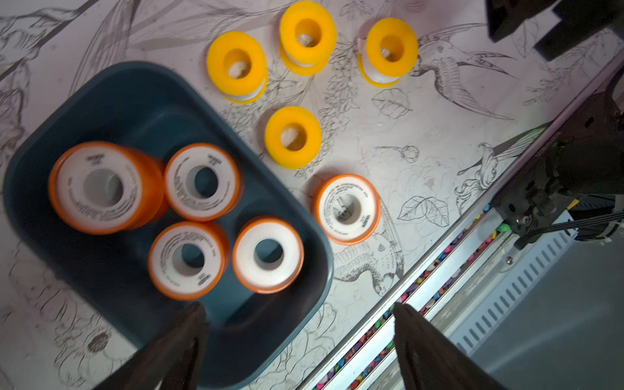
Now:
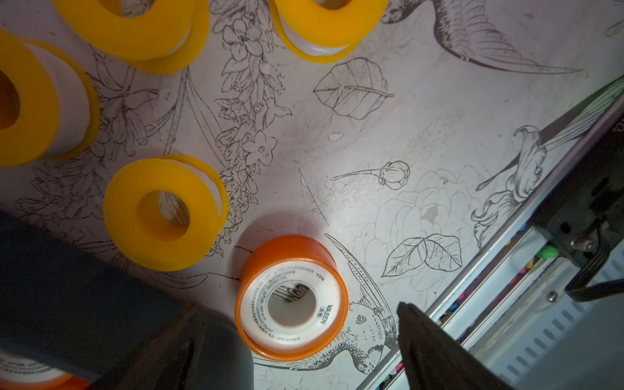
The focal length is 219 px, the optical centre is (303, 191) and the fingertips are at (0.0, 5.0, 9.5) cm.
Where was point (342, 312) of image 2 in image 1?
[375, 222]
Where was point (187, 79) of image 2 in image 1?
[312, 80]
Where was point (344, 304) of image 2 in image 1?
[377, 217]
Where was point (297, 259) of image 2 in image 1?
[356, 177]
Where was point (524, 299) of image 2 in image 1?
[491, 259]
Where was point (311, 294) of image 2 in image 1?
[358, 208]
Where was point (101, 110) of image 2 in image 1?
[267, 85]
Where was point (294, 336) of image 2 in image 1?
[344, 230]
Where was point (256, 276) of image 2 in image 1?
[332, 181]
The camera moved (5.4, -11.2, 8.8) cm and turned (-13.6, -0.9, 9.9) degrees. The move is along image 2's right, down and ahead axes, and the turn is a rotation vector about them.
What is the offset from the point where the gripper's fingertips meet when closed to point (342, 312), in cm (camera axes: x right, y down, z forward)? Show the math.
In image 1: (375, 222)
Lens distortion: small
Without the rotation = (375, 222) rotated by (13.6, 0.9, -9.9) degrees = (379, 157)
Disparity in y = 157 - 312 = -155 px
Pixels from centre = 157 - 191 = -34 px
Depth = (focal length * move down - pixels from centre * move ahead) / disparity = (219 * (-11.2) - (-34) * 8.8) / (-155) = (-2452.8 - (-299.2)) / (-155) = -2153.6 / (-155) = 13.9 cm
Right of the camera ≈ 2.5 cm
Down from the camera ≈ 7.2 cm
From the fingertips = (right, down, depth) - fingertips = (2.5, 7.2, 13.9) - (0.0, 5.0, 9.5) = (2.5, 2.2, 4.4) cm
Between the fingers? no
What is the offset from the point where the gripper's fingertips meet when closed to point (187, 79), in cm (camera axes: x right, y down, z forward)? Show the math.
In image 1: (312, 80)
Lens distortion: small
Without the rotation = (312, 80) rotated by (13.6, 0.9, -9.9) degrees = (290, 4)
Disparity in x = 290 - 187 = 103 px
Pixels from centre = 290 - 303 = -13 px
Depth = (focal length * move right - pixels from centre * move ahead) / disparity = (219 * 5.4 - (-13) * 8.8) / 103 = (1182.6 - (-114.4)) / 103 = 1297 / 103 = 12.6 cm
Right of the camera ≈ -6.7 cm
Down from the camera ≈ -6.0 cm
From the fingertips = (right, down, depth) - fingertips = (-6.7, -6.0, 12.6) - (0.0, 5.0, 9.5) = (-6.7, -11.0, 3.1) cm
Between the fingers? no
